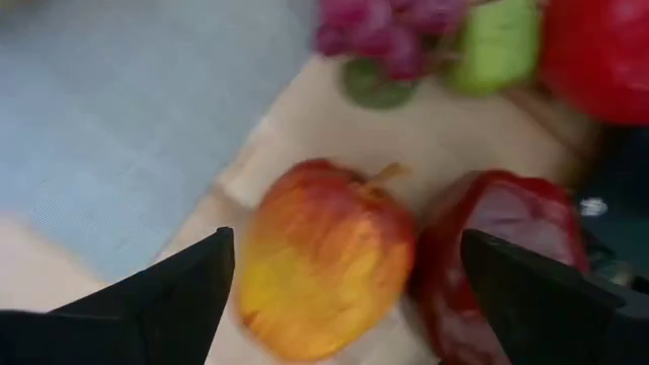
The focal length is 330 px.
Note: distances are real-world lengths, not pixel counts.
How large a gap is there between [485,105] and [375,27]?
0.266 ft

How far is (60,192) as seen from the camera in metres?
0.187

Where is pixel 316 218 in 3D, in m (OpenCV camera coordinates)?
(-0.002, 0.013, 0.128)

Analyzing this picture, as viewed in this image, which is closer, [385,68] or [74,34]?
[385,68]

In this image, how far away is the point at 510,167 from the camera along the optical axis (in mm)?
181

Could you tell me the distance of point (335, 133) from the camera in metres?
0.179

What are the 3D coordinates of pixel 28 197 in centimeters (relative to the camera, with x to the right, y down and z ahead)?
(-16.9, 0.7, 18.8)

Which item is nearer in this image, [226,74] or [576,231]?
[576,231]

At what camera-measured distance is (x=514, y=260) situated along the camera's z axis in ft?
0.267

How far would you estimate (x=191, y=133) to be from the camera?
0.181m

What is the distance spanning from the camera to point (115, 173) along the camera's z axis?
0.608ft

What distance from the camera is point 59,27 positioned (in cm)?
17.4

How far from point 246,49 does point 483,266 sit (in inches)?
5.95

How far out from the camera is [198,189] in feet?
0.609

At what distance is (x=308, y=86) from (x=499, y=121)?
104 mm

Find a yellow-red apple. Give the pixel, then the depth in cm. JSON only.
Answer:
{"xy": [321, 259], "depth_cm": 12.6}

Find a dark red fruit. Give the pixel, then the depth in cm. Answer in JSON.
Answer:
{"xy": [519, 215], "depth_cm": 13.7}
